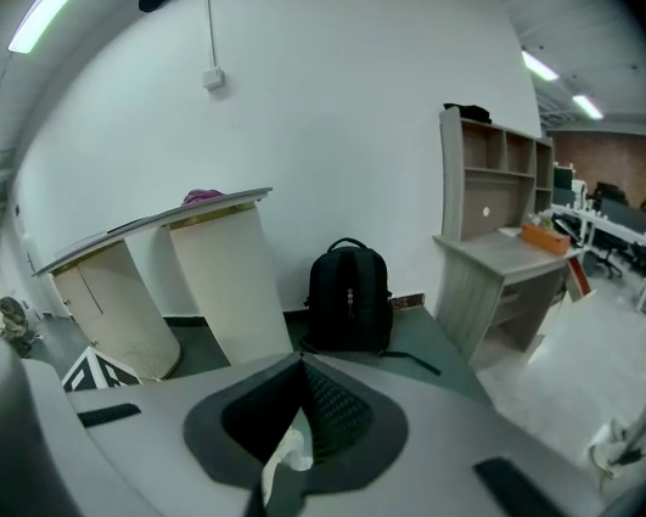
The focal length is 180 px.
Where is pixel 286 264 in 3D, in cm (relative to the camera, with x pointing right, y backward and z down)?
(-18.0, -89.2, 3.0)

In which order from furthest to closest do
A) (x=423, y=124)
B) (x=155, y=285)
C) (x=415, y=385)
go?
(x=155, y=285), (x=423, y=124), (x=415, y=385)

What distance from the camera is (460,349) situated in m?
0.783

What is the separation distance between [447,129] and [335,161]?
539 mm

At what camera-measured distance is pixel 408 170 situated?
768mm

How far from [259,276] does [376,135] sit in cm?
73.9

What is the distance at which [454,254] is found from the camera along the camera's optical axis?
0.852m

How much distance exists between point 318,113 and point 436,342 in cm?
114.5

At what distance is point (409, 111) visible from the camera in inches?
26.20

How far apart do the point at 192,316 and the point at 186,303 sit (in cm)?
10.5

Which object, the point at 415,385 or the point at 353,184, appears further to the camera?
the point at 353,184

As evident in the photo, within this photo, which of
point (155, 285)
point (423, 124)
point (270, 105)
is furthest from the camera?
point (155, 285)

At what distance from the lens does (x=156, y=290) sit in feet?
2.976

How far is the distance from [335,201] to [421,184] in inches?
16.53

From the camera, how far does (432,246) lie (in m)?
0.918

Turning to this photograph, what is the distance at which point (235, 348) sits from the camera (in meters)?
0.562

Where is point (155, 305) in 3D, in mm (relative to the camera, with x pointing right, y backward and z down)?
(-881, -718, 244)

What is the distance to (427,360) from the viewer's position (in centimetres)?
69.3

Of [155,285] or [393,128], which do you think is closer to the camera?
[393,128]

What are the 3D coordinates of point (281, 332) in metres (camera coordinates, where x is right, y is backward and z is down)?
(-0.153, -0.648, 0.282)

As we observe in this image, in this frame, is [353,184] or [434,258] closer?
[353,184]

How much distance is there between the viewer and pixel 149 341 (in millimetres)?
590

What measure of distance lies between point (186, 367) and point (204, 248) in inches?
31.55
